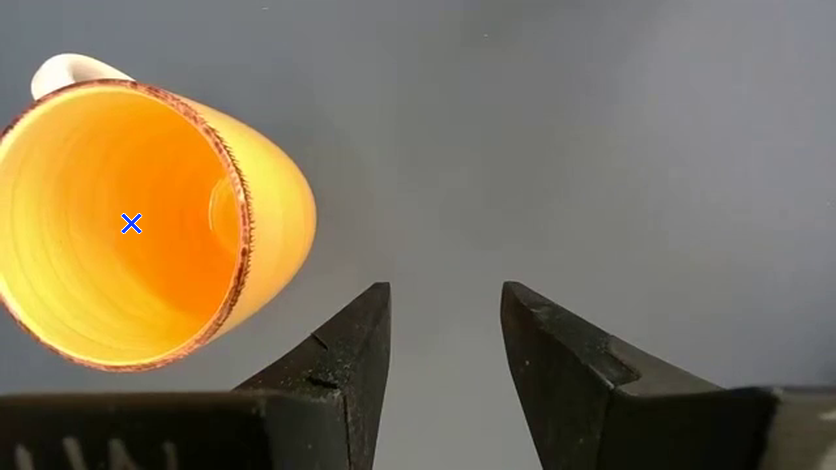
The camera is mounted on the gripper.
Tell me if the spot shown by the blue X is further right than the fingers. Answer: No
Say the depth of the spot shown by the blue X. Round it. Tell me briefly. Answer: Approximately 17 cm.
